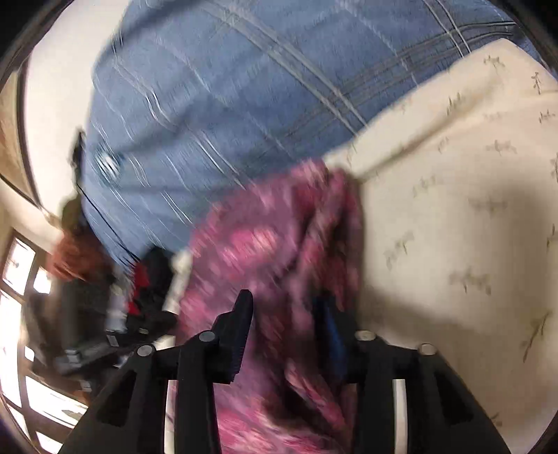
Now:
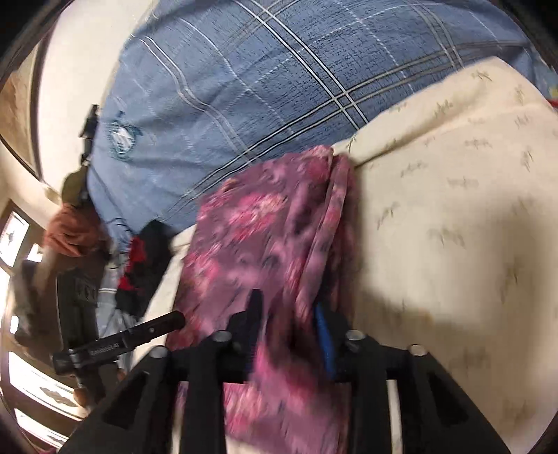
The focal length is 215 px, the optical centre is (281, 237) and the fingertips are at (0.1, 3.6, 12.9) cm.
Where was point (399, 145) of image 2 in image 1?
[408, 151]
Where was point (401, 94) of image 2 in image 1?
[404, 88]
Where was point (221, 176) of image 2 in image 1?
[212, 199]
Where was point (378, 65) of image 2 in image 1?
[374, 56]
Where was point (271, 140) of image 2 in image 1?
[259, 157]
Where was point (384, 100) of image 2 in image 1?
[384, 98]
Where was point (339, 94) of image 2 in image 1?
[332, 97]
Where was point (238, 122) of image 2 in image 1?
[220, 141]
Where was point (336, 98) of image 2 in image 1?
[328, 103]
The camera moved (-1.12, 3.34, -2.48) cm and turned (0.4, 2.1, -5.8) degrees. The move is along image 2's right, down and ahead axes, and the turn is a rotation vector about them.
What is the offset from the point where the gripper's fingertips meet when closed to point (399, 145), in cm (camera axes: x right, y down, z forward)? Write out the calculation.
Match in image 1: (408, 151)
Lens distortion: too large to triangulate
Estimated depth ~ 17.5 cm
Right of the camera ~ 11.6 cm
Down from the camera ~ -9.1 cm
Offset = (right, down, depth) - fingertips = (11.6, -9.1, 17.5) - (0.1, 3.6, 12.9) = (11.5, -12.7, 4.6) cm
Between the fingers? no
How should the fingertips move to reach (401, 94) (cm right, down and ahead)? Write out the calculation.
Match in image 1: (404, 88)
Lens distortion: too large to triangulate
Estimated depth ~ 16.1 cm
Right of the camera ~ 12.6 cm
Down from the camera ~ -15.0 cm
Offset = (right, down, depth) - fingertips = (12.6, -15.0, 16.1) - (0.1, 3.6, 12.9) = (12.5, -18.6, 3.2) cm
Between the fingers? no
